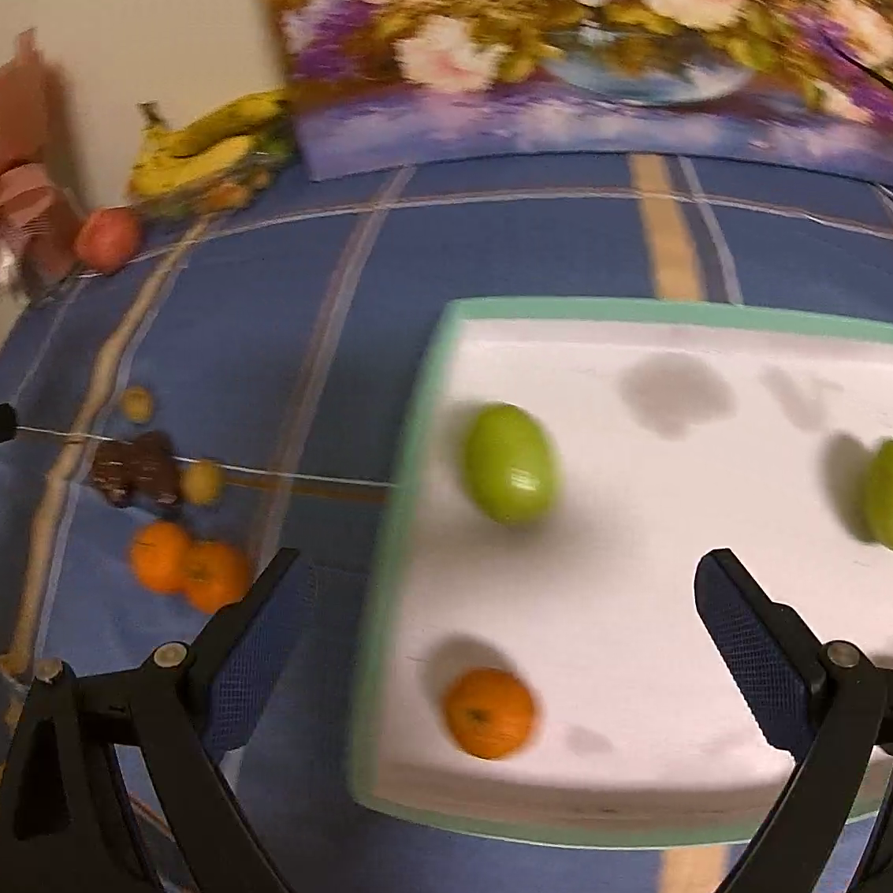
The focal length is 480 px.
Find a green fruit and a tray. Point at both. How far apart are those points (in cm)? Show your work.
Green fruit: pixel (509, 465), depth: about 18.3 cm
Tray: pixel (662, 534), depth: about 19.4 cm
Difference in the image plane: about 7.3 cm
Depth difference = 19.4 - 18.3 = 1.1 cm
Straight-line distance = sqrt(difference in the image plane^2 + depth difference^2) = sqrt(7.3^2 + 1.1^2) = 7.4 cm
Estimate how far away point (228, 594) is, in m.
0.19
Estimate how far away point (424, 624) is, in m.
0.19
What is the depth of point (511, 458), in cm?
18.4
